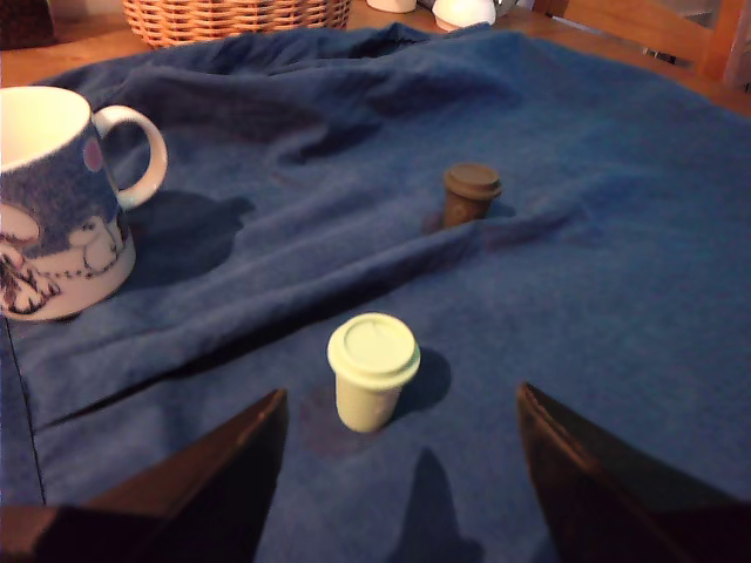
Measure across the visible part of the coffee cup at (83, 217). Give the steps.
Actual span ~ 9.7 cm
Opposite edges: (83, 99), (83, 310)
Apparent span = 310 - 99 = 211 px
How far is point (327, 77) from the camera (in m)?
0.39
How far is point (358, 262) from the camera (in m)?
0.28
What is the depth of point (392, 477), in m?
0.21
